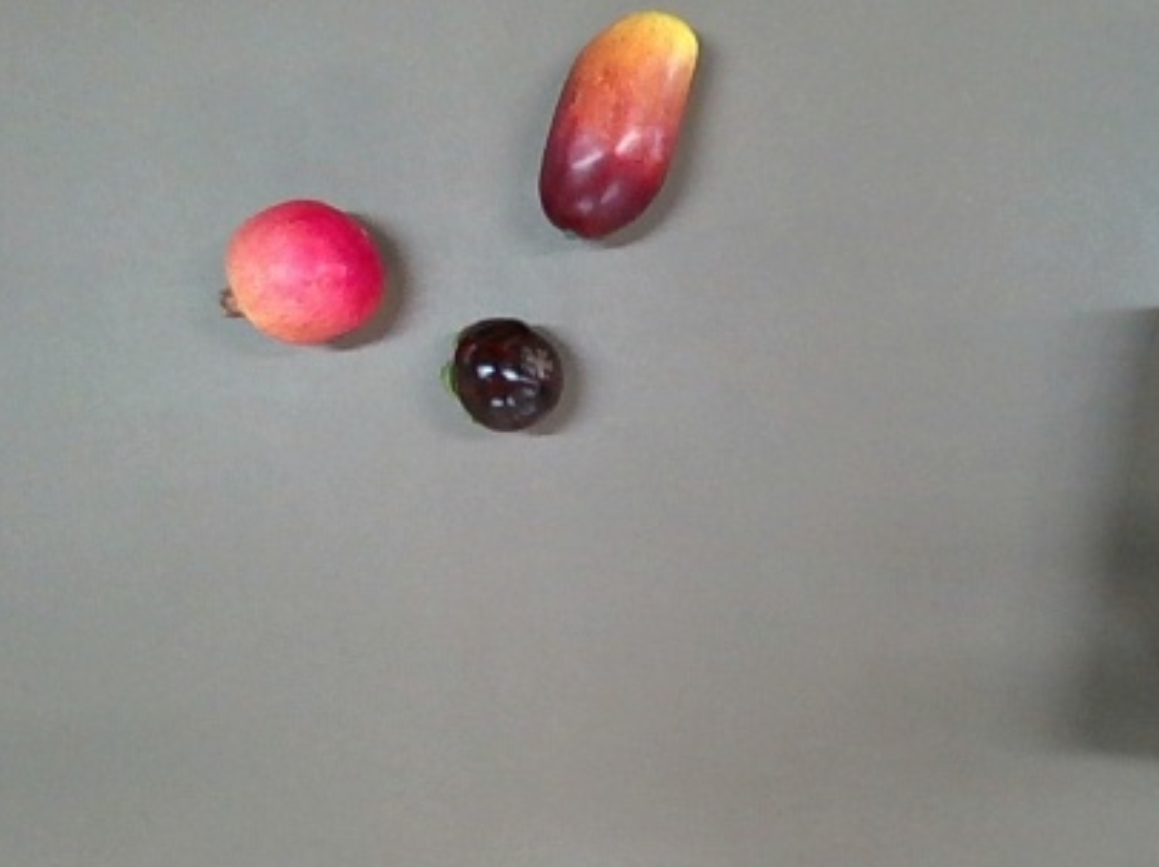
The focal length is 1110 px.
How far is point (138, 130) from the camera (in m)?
0.63
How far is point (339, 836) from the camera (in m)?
0.68
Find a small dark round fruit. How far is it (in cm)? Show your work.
Position in the image: (502, 370)
Edges: (462, 332), (545, 415)
Apparent size = sqrt((545 - 462)^2 + (415 - 332)^2) = 117 px
Physical size: about 6.2 cm
Distance from the camera = focal length * physical size / apparent size = 1110 * 6.2 / 117 = 58.8 cm
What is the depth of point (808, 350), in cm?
62.0
